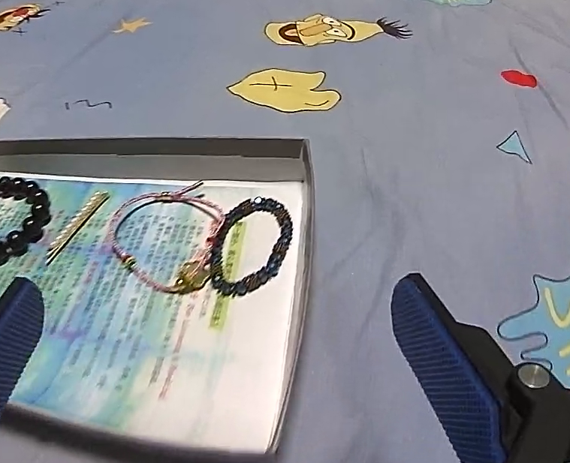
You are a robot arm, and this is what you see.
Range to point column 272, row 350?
It's about 0.223 meters away.
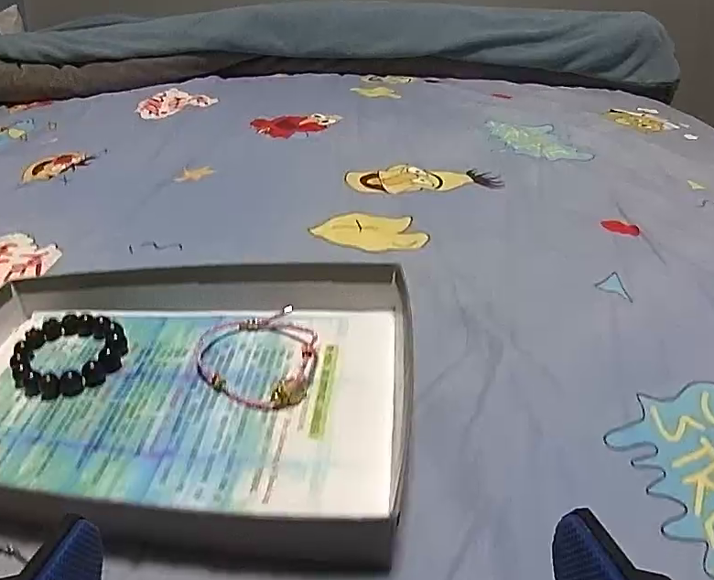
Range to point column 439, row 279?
It's about 0.397 meters away.
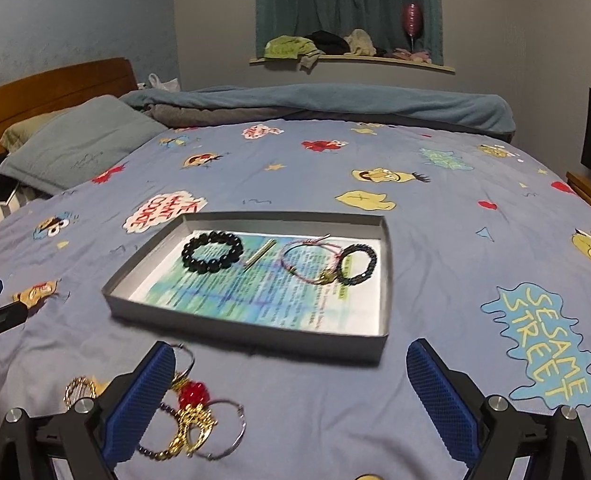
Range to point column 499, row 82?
It's about 1.639 meters away.
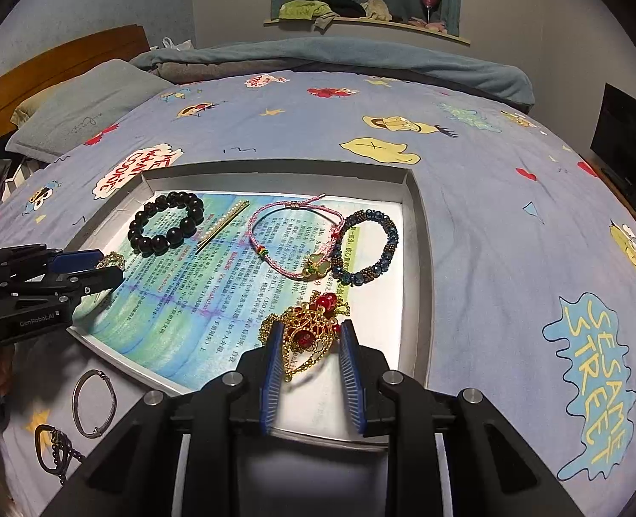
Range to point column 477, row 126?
It's about 0.414 meters away.
